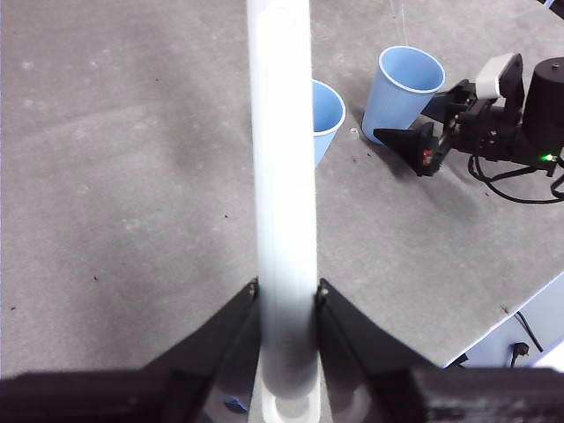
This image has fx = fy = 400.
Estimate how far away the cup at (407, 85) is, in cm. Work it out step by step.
Real size ≈ 9.7 cm
Edges: (396, 127), (417, 48)
Size in pixels = sqrt((417 - 396)^2 + (127 - 48)^2) = 82 px
Depth = focal length * real size / size in pixels = 400 * 9.7 / 82 = 47.3 cm
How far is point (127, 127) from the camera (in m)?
0.498
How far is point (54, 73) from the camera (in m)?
0.525
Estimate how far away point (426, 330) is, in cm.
42.2
